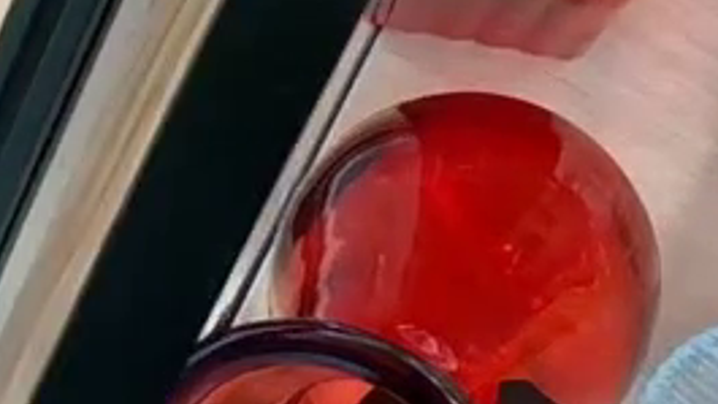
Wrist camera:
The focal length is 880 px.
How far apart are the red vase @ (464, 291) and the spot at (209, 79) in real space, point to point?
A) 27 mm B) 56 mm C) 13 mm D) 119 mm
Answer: B
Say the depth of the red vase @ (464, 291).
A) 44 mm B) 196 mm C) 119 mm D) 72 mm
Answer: C
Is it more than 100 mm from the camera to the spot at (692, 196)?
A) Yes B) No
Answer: A
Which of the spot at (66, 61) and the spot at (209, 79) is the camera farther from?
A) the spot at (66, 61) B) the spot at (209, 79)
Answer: A
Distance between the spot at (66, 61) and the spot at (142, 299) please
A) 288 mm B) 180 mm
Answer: B
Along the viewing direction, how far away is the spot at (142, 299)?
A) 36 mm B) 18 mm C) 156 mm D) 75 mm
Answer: D
